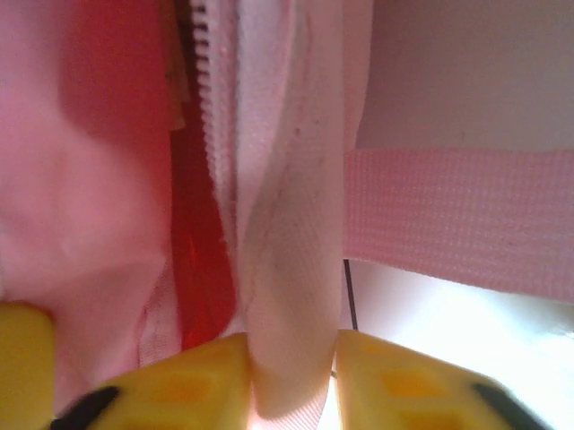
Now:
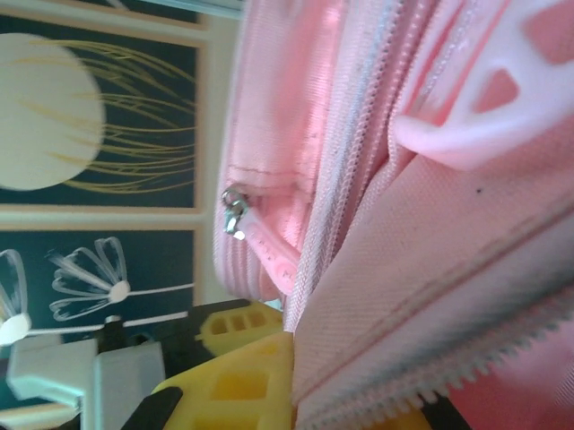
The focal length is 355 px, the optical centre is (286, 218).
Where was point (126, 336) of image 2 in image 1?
moved
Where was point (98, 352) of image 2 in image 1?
out of view
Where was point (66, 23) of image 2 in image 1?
out of view
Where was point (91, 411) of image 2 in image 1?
out of view
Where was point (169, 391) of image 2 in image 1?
on the gripper
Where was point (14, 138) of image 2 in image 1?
out of view
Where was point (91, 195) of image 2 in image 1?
out of view
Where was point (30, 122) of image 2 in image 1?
out of view
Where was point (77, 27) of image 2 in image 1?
out of view
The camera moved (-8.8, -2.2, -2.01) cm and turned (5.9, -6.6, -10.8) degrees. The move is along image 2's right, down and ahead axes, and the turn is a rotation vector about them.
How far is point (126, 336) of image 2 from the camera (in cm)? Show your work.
Match in image 1: it moved, so can't triangulate
Depth by eye ~ 14.1 cm
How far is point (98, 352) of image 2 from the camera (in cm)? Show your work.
Match in image 1: out of view, so can't triangulate
Depth by eye ~ 13.3 cm
